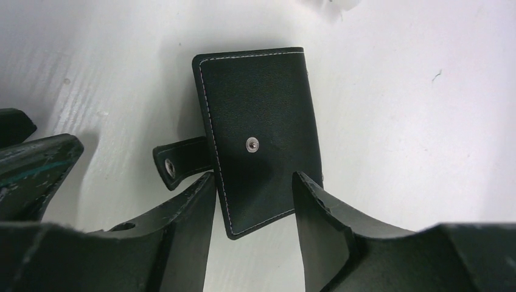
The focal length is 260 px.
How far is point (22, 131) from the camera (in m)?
0.117
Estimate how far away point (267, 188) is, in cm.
15.1
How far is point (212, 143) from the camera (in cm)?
13.5
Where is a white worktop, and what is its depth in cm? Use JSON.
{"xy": [414, 121], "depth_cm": 24.1}
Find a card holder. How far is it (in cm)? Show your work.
Location: (255, 109)
Edges: (223, 52), (247, 233)
Size in pixels = √((247 - 223)² + (233 - 52)²) = 183 px
True size ≈ 9.9 cm
Distance from the camera = focal length × true size / size in pixels = 260 × 9.9 / 183 = 14.1 cm
